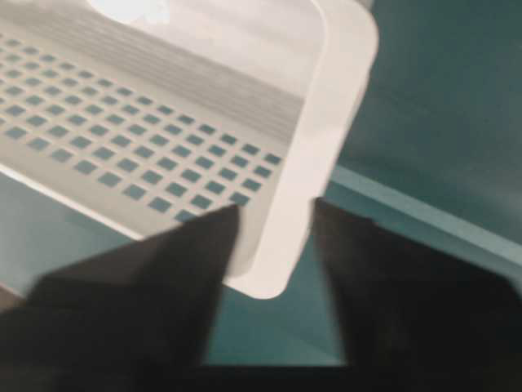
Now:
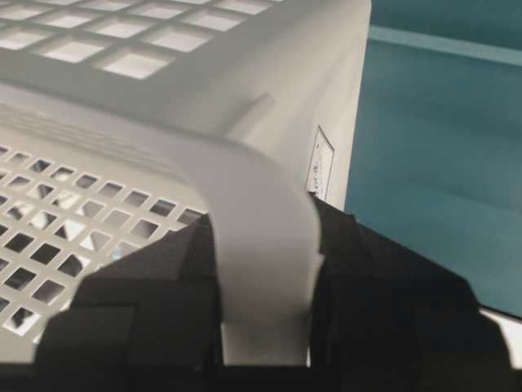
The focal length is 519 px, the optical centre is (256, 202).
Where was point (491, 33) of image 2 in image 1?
[352, 156]
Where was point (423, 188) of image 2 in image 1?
[256, 321]
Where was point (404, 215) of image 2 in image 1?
[232, 346]
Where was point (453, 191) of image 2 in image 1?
[290, 332]
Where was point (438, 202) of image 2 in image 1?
[272, 341]
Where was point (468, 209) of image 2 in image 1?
[307, 356]
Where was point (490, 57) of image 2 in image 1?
[348, 185]
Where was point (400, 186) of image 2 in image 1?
[227, 313]
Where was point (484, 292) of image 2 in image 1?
out of view
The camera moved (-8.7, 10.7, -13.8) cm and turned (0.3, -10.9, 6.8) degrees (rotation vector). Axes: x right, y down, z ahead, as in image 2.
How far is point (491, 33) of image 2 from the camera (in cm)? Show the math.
In image 1: (352, 156)
Lens distortion: small
With the camera's turn undone = (352, 156) rotated by (-0.3, 10.9, -6.8) degrees = (452, 139)
Disparity in y = 139 − 33 = 106 px
Pixels from centre = 139 − 202 = -63 px
Depth = (focal length × move down − pixels from centre × move ahead) / disparity = (519 × 10.7 − (-63) × (-13.8)) / 106 = (5553.3 − 869.4) / 106 = 4683.9 / 106 = 44.2 cm
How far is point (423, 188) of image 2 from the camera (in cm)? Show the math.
In image 1: (256, 321)
Lens distortion: small
With the camera's turn undone = (256, 321) rotated by (-0.3, 10.9, -6.8) degrees = (371, 320)
Disparity in y = 320 − 188 = 132 px
Pixels from centre = 320 − 202 = 118 px
Depth = (focal length × move down − pixels from centre × move ahead) / disparity = (519 × 10.7 − 118 × (-13.8)) / 132 = (5553.3 − (-1628.4)) / 132 = 7181.7 / 132 = 54.4 cm
